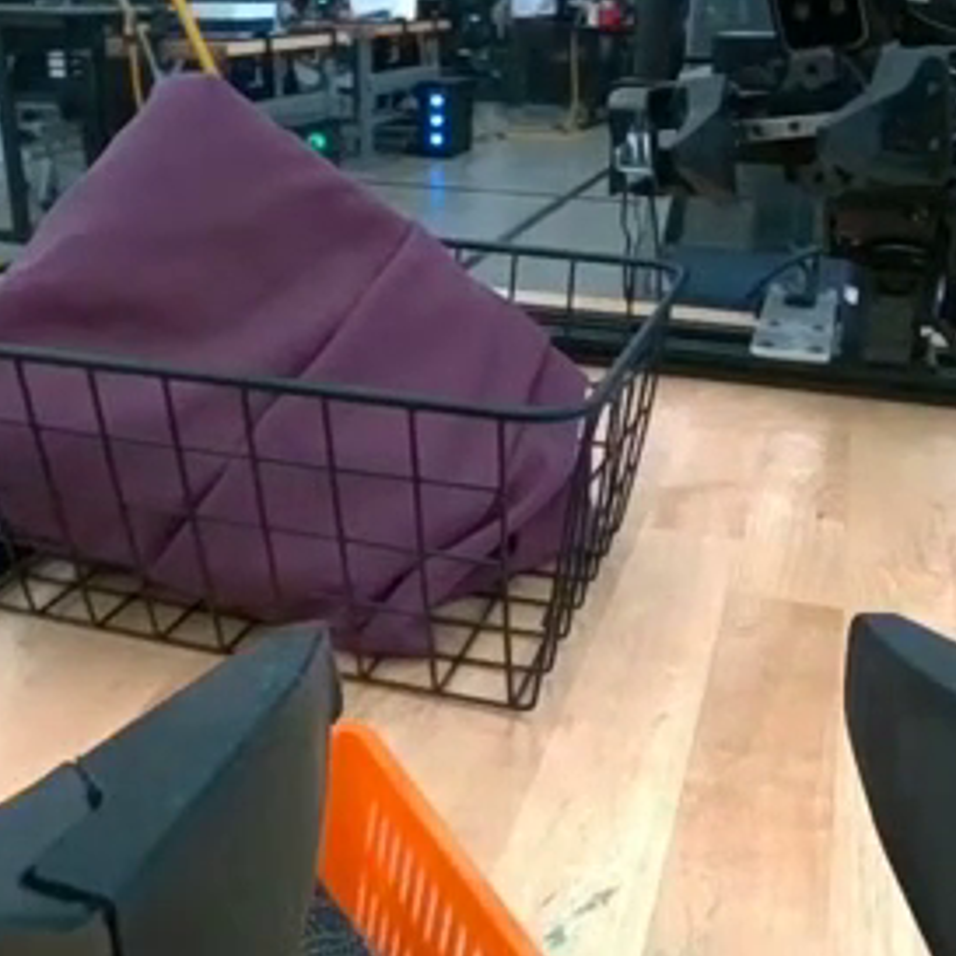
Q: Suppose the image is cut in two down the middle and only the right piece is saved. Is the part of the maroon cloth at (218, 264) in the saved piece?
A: No
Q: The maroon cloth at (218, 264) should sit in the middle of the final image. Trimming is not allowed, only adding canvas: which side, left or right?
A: Left
